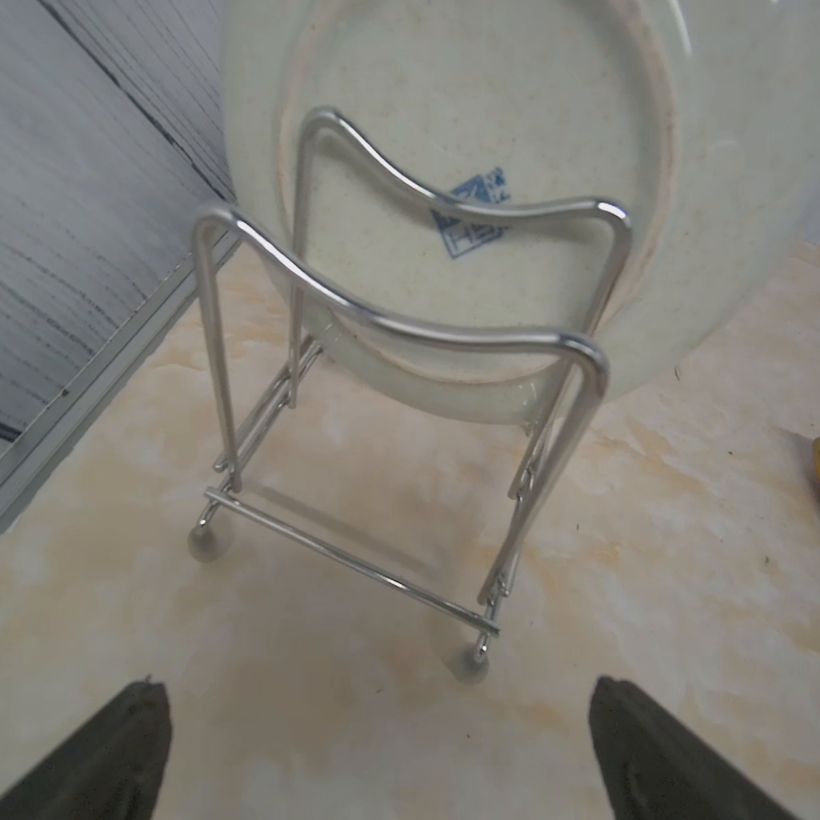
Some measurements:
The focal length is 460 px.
the plate @ (441, 141) relative offset (hand frame): Right: 18 mm, up: 97 mm and forward: 68 mm.
